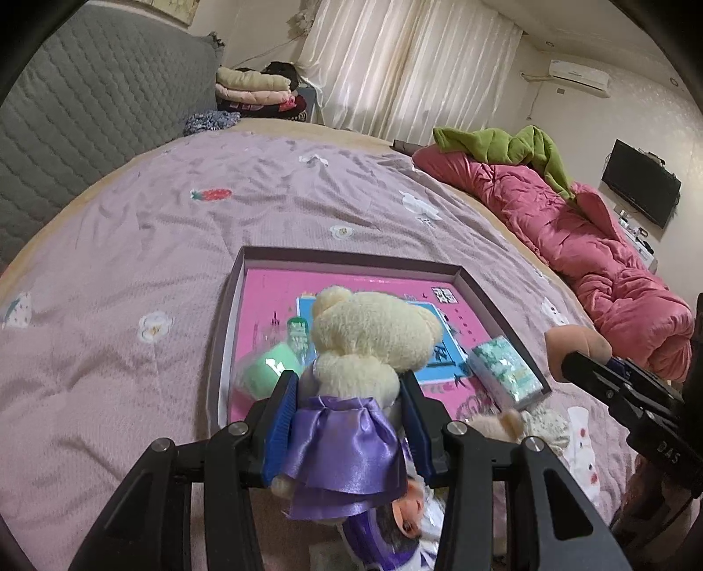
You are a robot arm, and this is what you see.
Q1. how far away is pixel <297, 411> from pixel <548, 264>
A: 14 cm
B: 26 cm
C: 86 cm
D: 47 cm
A1. C

Q2. Distance of pixel <297, 411> from camera < 20 cm?
A: No
B: Yes
A2. B

Q3. From this vantage point, how far off is pixel <219, 283>?
A: 15 cm
B: 27 cm
A3. B

Q4. For the log: distance between pixel <219, 283> and pixel <372, 175>?
A: 32 cm
B: 55 cm
C: 94 cm
D: 19 cm
A4. B

Q5. What's the depth to pixel <300, 309>?
A: 46 cm
B: 27 cm
A5. B

Q6. Could you estimate how far pixel <372, 175> is from the camera?
A: 66 cm
B: 132 cm
C: 266 cm
A6. A

Q7. Pixel <157, 299> and pixel <548, 264>: which of them is farther from the lens?
A: pixel <548, 264>
B: pixel <157, 299>
A7. A

